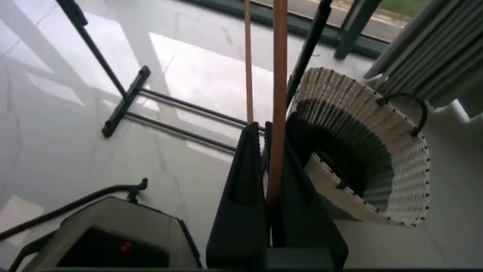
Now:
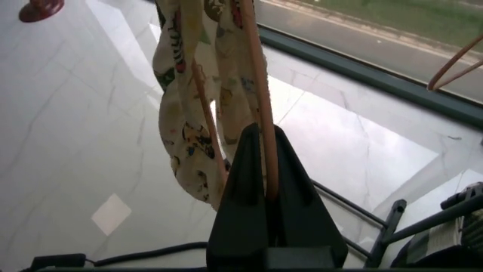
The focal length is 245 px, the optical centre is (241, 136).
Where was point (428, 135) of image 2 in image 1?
[296, 56]
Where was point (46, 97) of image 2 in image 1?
out of view
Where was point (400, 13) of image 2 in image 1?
out of view
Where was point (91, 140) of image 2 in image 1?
out of view
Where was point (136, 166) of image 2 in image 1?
[17, 133]
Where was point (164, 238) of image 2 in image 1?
[68, 193]
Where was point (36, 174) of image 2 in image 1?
out of view
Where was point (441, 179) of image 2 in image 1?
hidden
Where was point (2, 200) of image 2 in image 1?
out of view
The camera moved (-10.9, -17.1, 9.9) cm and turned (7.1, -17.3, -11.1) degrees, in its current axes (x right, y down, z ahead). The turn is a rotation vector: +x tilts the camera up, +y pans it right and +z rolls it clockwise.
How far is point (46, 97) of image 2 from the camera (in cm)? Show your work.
In image 1: out of view, so can't triangulate
Depth by eye: about 148.9 cm
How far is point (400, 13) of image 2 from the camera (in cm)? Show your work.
In image 1: out of view, so can't triangulate
Depth by eye: about 103.6 cm
